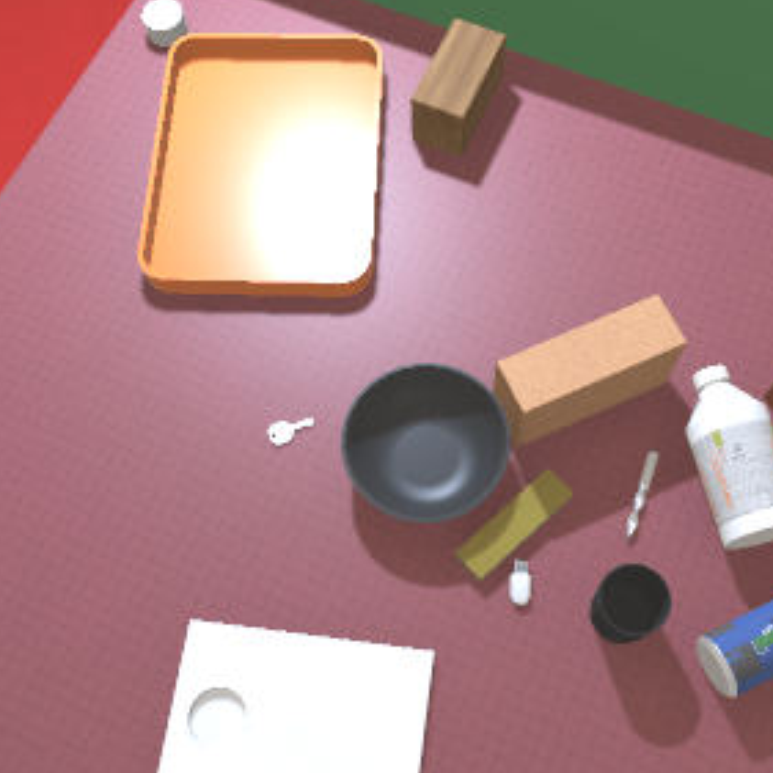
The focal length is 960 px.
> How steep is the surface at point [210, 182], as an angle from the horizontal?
0°
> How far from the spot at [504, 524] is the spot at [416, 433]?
11.7 cm
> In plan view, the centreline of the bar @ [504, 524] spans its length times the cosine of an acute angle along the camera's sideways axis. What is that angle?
42°
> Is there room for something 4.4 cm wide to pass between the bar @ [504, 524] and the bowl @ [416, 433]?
nope
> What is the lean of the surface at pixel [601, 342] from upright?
90°
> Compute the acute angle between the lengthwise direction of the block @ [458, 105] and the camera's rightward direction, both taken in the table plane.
65°
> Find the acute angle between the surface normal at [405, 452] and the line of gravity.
0°
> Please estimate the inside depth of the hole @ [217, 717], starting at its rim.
0.8 cm
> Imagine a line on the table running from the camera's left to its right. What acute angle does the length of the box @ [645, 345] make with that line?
23°
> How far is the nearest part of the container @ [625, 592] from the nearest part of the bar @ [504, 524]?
7.3 cm
